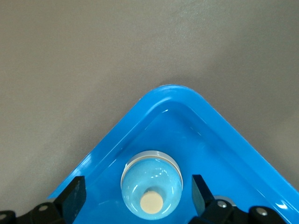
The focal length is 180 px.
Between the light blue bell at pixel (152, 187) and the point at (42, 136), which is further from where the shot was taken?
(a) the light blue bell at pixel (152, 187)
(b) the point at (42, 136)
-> (b) the point at (42, 136)
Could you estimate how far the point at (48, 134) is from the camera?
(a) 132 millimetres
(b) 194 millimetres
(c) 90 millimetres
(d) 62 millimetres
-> (b) 194 millimetres
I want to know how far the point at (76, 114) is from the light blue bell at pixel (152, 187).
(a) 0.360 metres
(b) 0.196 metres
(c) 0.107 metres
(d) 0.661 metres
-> (c) 0.107 metres
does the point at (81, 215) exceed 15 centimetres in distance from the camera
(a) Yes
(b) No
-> (a) Yes
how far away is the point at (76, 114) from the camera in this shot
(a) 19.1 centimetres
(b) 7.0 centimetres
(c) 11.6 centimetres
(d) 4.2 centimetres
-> (a) 19.1 centimetres
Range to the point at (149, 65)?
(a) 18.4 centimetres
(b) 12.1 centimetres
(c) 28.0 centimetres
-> (a) 18.4 centimetres
